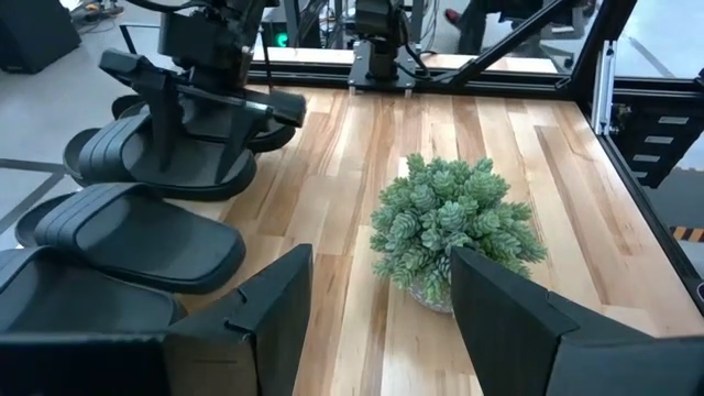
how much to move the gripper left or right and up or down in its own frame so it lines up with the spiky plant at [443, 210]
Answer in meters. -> Move 0.061 m right and 0.049 m down.
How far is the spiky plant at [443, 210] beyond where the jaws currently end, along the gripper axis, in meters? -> 0.169 m along the approach axis.
